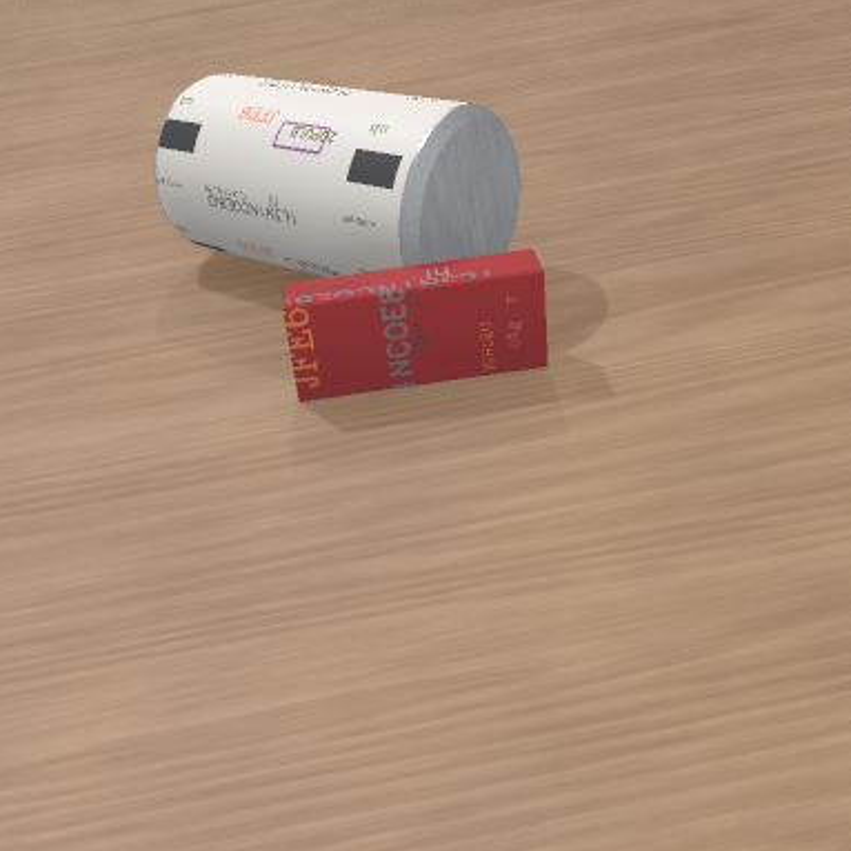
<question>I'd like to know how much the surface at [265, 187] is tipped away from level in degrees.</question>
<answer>About 72°.</answer>
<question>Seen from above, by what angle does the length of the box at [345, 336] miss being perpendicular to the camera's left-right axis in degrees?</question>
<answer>About 87°.</answer>
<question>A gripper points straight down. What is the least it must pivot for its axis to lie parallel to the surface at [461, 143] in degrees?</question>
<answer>About 1°.</answer>
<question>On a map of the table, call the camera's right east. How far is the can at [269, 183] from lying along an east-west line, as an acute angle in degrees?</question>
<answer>About 36°.</answer>
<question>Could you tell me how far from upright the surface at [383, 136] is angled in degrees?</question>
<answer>About 59°.</answer>
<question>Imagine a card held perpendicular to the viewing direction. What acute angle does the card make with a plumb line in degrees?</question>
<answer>About 33°.</answer>
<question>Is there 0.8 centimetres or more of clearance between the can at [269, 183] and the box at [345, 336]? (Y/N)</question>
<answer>Y.</answer>
